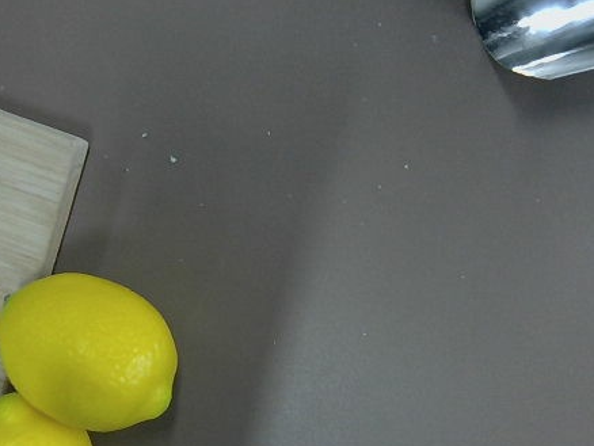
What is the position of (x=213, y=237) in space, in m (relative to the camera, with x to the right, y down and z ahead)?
(-0.043, 0.008, 0.324)

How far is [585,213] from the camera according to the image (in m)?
0.303

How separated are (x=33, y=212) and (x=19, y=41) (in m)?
0.091

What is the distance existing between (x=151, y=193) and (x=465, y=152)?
0.161m

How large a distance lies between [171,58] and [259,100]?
5.1cm

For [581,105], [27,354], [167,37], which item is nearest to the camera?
[27,354]

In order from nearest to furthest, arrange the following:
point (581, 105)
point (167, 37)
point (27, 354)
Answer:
point (27, 354), point (581, 105), point (167, 37)

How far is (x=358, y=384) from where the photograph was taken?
0.321 metres

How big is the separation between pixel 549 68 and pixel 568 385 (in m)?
0.154

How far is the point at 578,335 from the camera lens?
30.8 centimetres

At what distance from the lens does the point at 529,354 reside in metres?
0.311

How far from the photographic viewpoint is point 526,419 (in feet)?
1.027

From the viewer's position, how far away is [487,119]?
305mm

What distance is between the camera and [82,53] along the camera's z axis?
0.326m

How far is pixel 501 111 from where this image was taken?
304 millimetres

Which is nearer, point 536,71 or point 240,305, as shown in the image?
point 536,71

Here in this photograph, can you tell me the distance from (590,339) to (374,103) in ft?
0.514

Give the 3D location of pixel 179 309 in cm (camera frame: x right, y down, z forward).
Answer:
(-6.1, 4.5, 32.8)

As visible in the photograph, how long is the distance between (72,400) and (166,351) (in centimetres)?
4.5

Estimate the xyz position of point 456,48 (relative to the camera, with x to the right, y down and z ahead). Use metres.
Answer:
(0.077, -0.085, 0.305)

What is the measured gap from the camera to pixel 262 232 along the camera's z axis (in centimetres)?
32.1

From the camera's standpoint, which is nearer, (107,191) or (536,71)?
(536,71)
